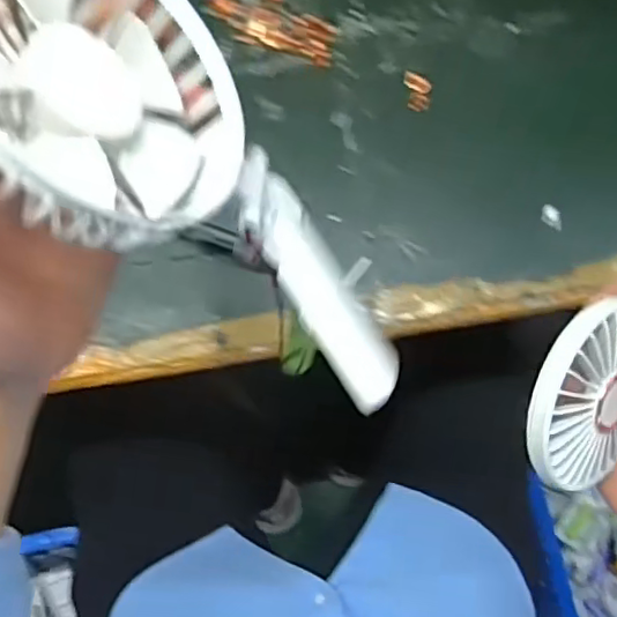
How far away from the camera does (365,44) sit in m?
0.500

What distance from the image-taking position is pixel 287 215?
0.856ft

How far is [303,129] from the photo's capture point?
0.489m

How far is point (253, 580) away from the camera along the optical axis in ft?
1.723

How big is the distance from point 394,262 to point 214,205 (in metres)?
0.271

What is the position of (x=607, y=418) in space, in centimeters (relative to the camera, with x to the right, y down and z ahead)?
(13.0, 4.8, 28.3)

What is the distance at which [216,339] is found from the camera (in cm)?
47.6

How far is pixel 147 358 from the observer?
1.529 ft

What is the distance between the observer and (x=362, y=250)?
475 mm

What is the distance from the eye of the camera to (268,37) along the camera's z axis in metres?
0.500

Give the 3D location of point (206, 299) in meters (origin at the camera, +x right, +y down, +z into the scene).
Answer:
(-0.067, -0.002, 0.479)

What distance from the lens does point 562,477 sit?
27.9 cm

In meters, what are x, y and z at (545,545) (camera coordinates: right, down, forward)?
(0.269, 0.268, 0.715)
